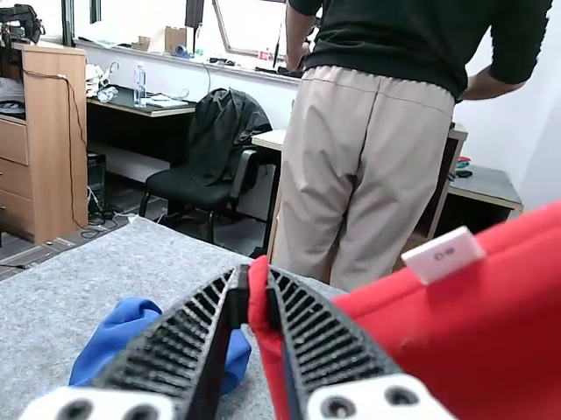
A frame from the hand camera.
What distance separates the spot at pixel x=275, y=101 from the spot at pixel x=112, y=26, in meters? 1.19
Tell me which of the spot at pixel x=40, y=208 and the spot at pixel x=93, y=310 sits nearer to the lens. spot at pixel x=93, y=310
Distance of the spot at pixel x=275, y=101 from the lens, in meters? 2.08
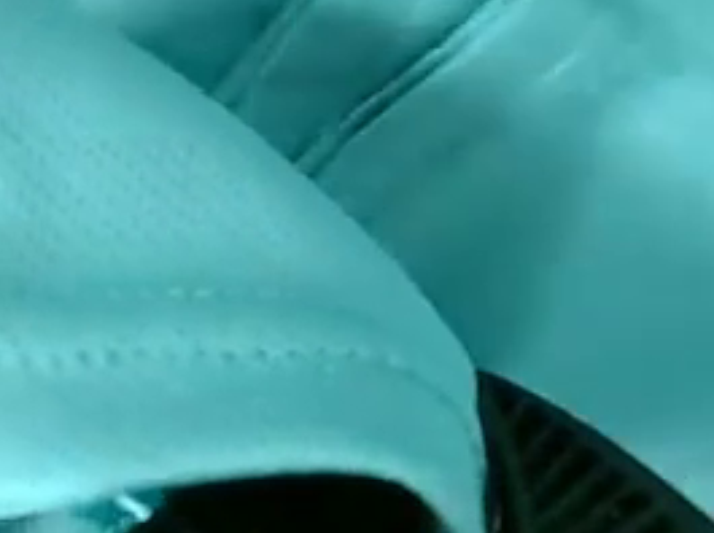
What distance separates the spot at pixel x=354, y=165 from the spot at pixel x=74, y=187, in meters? 0.06
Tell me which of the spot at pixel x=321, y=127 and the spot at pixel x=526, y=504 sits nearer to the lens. spot at pixel x=526, y=504
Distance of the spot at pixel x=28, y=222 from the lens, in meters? 0.12
